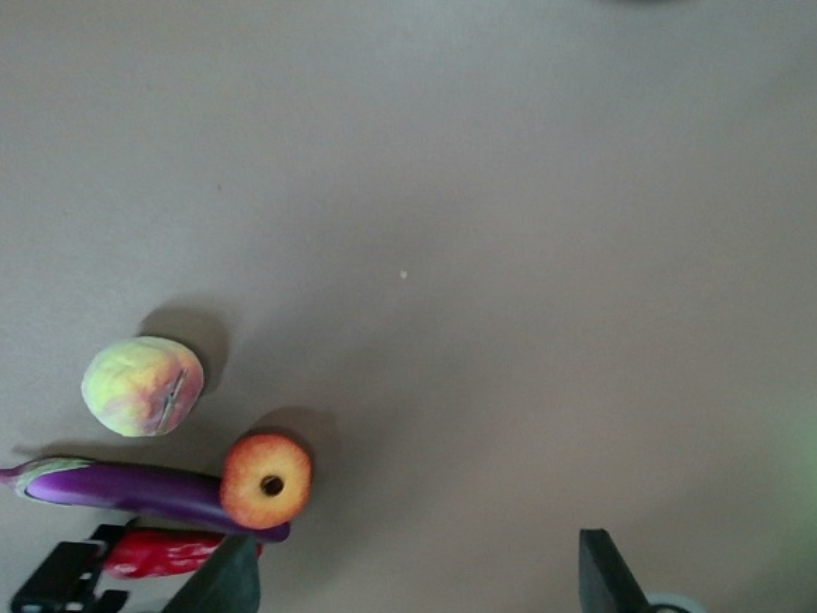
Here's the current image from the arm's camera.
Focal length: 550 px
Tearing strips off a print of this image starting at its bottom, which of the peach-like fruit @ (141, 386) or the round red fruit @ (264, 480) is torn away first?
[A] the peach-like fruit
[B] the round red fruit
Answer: [B]
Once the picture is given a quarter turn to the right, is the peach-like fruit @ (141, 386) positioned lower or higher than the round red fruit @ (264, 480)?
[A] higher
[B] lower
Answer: [A]
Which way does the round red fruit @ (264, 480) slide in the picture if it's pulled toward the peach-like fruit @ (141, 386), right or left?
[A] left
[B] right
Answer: [A]
